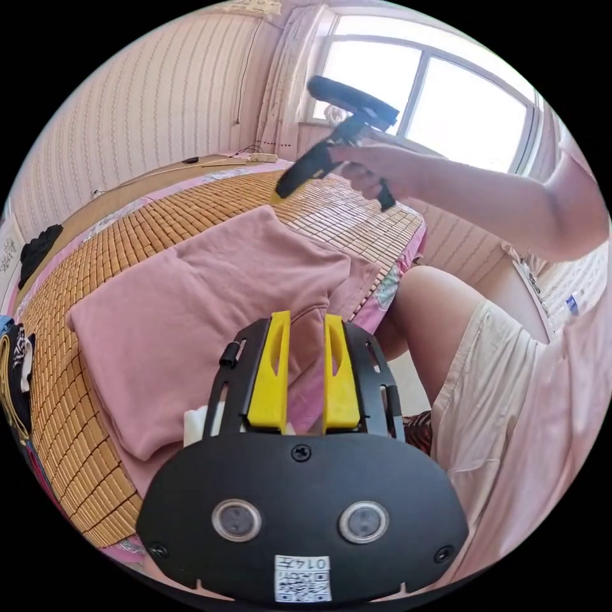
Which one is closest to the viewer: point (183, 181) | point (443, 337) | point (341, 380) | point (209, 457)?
point (209, 457)

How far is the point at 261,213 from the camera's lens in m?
0.365

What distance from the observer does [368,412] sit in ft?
0.207

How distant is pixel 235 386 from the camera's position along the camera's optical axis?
0.071 m

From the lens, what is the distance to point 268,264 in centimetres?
30.0

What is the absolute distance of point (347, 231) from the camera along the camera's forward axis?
1.523 ft

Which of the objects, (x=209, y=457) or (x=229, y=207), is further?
(x=229, y=207)

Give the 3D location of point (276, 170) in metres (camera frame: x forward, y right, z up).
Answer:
(0.829, -0.191, 0.814)

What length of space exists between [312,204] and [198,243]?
412 mm

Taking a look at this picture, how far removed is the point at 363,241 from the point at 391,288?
0.170 meters

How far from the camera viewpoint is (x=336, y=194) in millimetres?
669

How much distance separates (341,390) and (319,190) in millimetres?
817

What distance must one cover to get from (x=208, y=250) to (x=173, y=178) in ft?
3.128

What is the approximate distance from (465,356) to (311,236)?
0.389 metres

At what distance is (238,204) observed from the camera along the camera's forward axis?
0.479m

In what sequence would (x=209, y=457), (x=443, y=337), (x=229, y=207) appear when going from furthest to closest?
1. (x=229, y=207)
2. (x=443, y=337)
3. (x=209, y=457)

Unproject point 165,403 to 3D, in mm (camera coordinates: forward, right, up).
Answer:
(153, -167, -104)

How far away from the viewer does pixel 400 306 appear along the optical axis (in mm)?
340

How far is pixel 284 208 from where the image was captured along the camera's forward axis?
49.1cm

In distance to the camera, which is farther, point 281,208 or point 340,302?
point 281,208

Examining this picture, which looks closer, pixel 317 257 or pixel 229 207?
pixel 317 257

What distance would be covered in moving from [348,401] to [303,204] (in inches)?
23.96

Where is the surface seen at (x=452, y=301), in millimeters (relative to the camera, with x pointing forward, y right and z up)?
(242, 236, 19)
